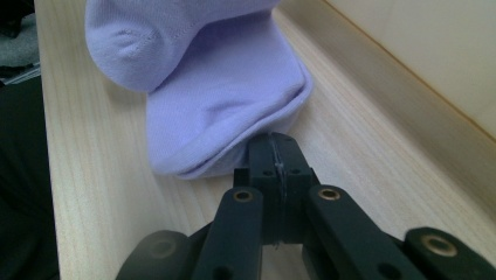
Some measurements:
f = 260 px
Seen from the camera, the spot at column 365, row 198 lies at a depth of 4 inches.
Of the spot at column 421, row 209 and the spot at column 341, row 108, the shallower in depth is the spot at column 421, row 209.
Measured from the camera, the sock @ column 215, row 88 is 4 inches away.
In camera coordinates, the spot at column 154, row 18 has a depth of 4 inches.
Along the camera's viewing axis, the spot at column 429, row 13 is 4 inches out.
The photo places the spot at column 448, row 138 at a depth of 4 inches.
